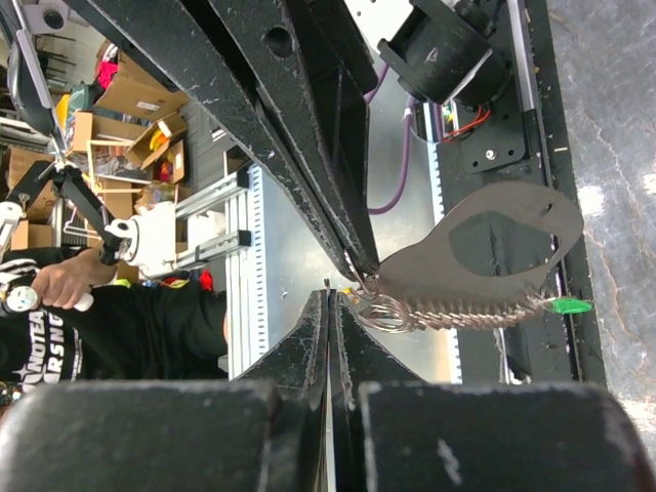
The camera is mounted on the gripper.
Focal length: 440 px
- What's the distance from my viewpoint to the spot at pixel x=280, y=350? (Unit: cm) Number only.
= 9.4
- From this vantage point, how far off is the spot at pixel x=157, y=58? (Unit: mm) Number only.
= 134
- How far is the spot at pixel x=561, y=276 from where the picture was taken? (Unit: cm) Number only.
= 41.8
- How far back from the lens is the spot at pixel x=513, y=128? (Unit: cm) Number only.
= 45.1
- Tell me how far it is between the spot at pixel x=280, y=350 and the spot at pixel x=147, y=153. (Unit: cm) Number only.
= 312.7
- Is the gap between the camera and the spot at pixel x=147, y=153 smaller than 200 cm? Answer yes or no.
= No
